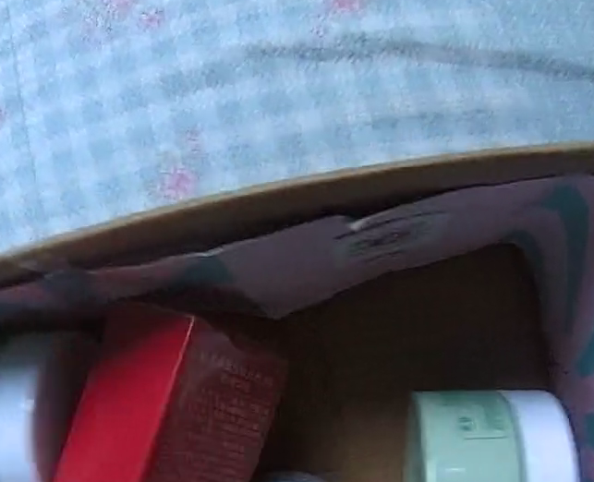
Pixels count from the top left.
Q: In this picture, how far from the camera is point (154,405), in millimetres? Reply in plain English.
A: Close to 130mm.
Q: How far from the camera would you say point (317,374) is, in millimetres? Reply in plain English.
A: It's roughly 186mm from the lens.
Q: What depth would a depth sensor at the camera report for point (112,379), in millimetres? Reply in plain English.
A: I'd say 140mm.
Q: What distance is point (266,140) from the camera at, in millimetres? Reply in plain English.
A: Roughly 200mm.
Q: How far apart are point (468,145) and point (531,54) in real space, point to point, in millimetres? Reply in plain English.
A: About 47mm apart.
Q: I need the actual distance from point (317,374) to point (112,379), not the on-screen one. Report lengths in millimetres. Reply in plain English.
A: Estimated: 73mm.
